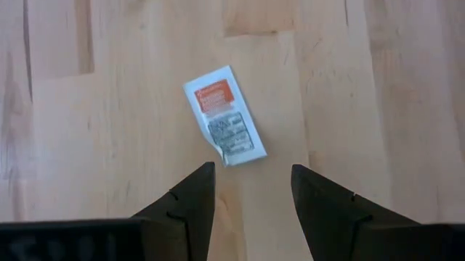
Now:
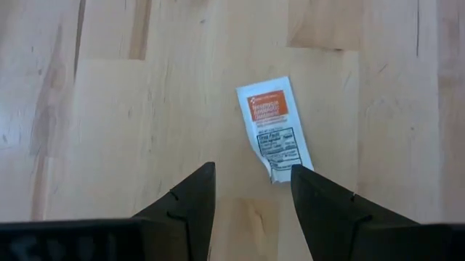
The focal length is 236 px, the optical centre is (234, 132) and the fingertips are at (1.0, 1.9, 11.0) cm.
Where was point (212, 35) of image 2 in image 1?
[153, 38]
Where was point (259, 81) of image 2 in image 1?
[203, 74]
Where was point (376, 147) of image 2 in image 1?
[321, 118]
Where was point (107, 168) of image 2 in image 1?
[76, 179]
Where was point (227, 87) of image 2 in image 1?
[174, 85]
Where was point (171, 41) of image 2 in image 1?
[116, 50]
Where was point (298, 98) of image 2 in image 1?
[242, 84]
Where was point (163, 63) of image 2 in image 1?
[112, 72]
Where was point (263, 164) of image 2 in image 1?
[216, 150]
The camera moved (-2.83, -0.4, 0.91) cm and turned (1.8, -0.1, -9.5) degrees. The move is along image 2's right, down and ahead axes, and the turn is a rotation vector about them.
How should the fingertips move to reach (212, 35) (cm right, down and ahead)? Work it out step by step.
Match in image 1: (153, 38)
Lens distortion: small
With the camera's turn undone = (153, 38) rotated by (-1.8, 0.1, 9.5) degrees = (170, 35)
Shift in x = 170 − 212 = -42 px
Pixels from centre = 170 − 234 = -64 px
Depth = (focal length × move right − pixels from centre × move ahead) ÷ shift = (236 × (-2.83) − (-64) × 0.91) ÷ (-42) = (-667.88 − (-58.24)) ÷ (-42) = -609.64 ÷ (-42) = 14.5 cm
Right of the camera = (x − centre x) × depth ÷ focal length = (212 − 234) × 14.5 ÷ 236 = -1.4 cm
Down from the camera = (y − centre y) × depth ÷ focal length = (35 − 132) × 14.5 ÷ 236 = -6.0 cm
From the fingertips = (right, down, depth) − fingertips = (-1.4, -6.0, 14.5) − (1.0, 1.9, 11.0) = (-2.4, -7.9, 3.5) cm
Between the fingers? no
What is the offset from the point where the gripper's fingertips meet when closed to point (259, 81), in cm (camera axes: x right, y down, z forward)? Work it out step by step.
Match in image 1: (203, 74)
Lens distortion: small
With the camera's turn undone = (203, 74) rotated by (-1.8, 0.1, 9.5) degrees = (213, 78)
Shift in x = 213 − 259 = -46 px
Pixels from centre = 213 − 234 = -21 px
Depth = (focal length × move right − pixels from centre × move ahead) ÷ shift = (236 × (-2.83) − (-21) × 0.91) ÷ (-46) = (-667.88 − (-19.11)) ÷ (-46) = -648.77 ÷ (-46) = 14.1 cm
Right of the camera = (x − centre x) × depth ÷ focal length = (259 − 234) × 14.1 ÷ 236 = 1.5 cm
Down from the camera = (y − centre y) × depth ÷ focal length = (81 − 132) × 14.1 ÷ 236 = -3.0 cm
From the fingertips = (right, down, depth) − fingertips = (1.5, -3.0, 14.1) − (1.0, 1.9, 11.0) = (0.5, -4.9, 3.1) cm
Between the fingers? no
